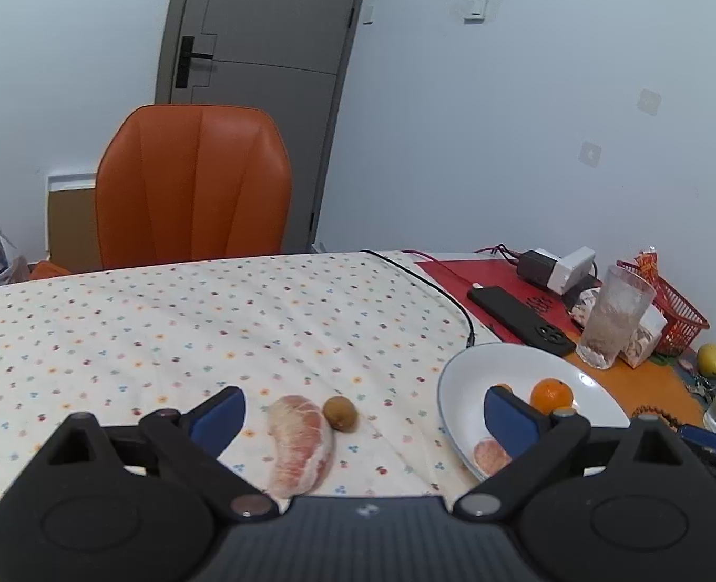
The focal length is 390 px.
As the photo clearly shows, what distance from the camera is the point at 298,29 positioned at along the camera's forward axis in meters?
1.507

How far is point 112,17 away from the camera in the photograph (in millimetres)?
1083

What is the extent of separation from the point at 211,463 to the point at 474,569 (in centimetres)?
5.5

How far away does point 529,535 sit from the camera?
0.159 ft

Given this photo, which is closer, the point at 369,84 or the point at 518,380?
the point at 518,380

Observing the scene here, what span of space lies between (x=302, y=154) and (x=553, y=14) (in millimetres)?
1378

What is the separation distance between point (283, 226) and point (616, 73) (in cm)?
88.3

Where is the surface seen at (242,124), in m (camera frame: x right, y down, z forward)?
(-0.286, -0.407, 0.872)

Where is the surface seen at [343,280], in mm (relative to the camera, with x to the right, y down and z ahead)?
(-19, -14, 519)

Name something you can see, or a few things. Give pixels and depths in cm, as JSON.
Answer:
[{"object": "plate", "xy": [463, 383], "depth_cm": 34.1}, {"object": "peeled pomelo segment", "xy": [302, 444], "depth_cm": 26.1}, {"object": "orange chair", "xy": [192, 183], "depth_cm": 88.1}, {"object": "brown fruit", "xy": [339, 412], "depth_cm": 29.1}]

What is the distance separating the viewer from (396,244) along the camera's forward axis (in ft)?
4.912

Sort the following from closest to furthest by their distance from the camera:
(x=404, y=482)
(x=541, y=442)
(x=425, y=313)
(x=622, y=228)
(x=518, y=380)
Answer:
(x=541, y=442)
(x=404, y=482)
(x=518, y=380)
(x=425, y=313)
(x=622, y=228)

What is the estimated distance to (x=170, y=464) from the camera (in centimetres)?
7.1

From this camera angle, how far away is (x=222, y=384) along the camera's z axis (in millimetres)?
318

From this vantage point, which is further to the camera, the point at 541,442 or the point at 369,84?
the point at 369,84

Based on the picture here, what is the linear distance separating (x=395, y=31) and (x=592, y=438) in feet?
5.517

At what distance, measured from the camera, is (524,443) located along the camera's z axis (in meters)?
0.102

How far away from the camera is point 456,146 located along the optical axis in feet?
3.797
